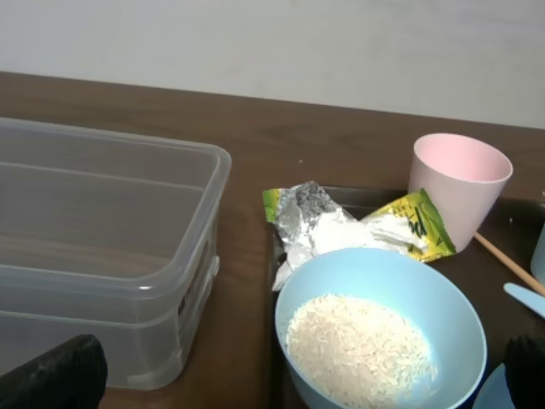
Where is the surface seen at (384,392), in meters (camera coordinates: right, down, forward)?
(0.064, 0.107, 0.237)

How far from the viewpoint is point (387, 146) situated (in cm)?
51.7

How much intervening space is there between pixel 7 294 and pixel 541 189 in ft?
1.626

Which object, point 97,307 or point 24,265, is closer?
point 97,307

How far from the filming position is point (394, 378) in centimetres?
24.3

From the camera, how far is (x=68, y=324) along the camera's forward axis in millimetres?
215

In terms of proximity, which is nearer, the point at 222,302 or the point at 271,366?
the point at 271,366

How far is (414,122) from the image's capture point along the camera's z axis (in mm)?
582

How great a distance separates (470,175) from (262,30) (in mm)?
348

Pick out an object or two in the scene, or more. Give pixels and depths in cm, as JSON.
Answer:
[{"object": "napkin", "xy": [332, 233], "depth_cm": 32.0}, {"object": "pink cup", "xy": [459, 186], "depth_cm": 30.1}, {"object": "wrapper", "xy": [410, 223], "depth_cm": 32.8}]

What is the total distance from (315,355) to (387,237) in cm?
11.6

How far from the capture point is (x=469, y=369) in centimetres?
21.8

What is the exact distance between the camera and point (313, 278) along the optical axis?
11.00 inches

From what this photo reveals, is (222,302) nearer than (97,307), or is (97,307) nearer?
(97,307)

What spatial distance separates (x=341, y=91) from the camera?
23.59 inches

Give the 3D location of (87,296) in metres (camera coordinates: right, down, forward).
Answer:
(-0.082, 0.041, 0.196)

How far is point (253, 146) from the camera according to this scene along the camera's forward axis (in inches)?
19.52

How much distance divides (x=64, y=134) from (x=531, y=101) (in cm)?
58.8
